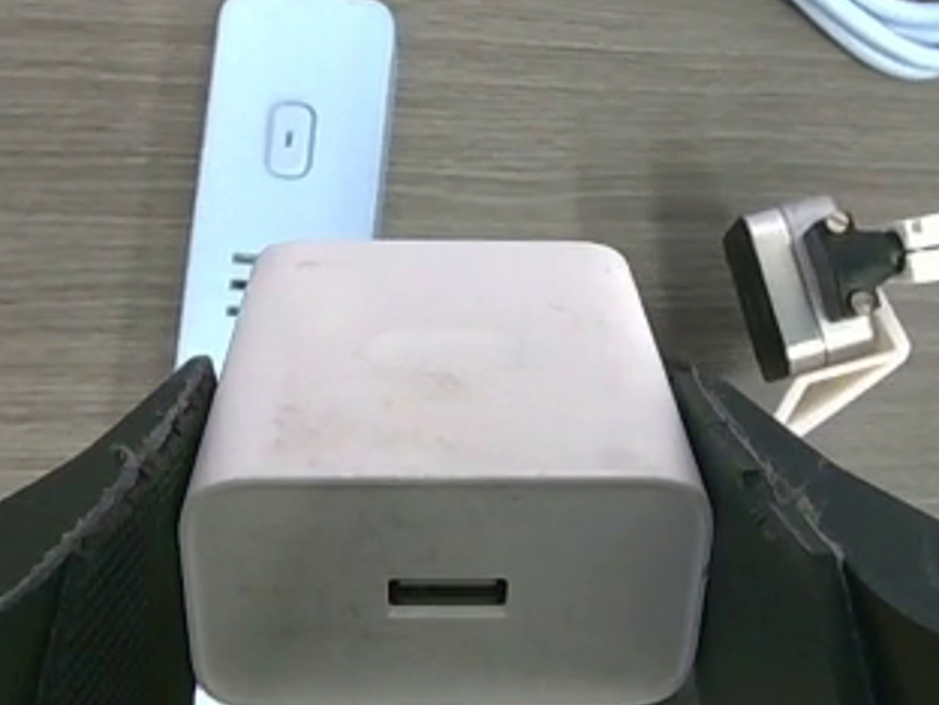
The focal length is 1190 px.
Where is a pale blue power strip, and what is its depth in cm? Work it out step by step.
Position in the image: (308, 61)
Edge pixels: (201, 172), (380, 194)
Size in pixels = √((380 - 201)² + (194 - 172)²) = 180 px
Real size ≈ 4.3 cm
Depth = focal length × real size / size in pixels = 1190 × 4.3 / 180 = 28.4 cm
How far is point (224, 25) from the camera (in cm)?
28.9
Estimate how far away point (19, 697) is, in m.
0.075
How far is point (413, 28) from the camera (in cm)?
32.8
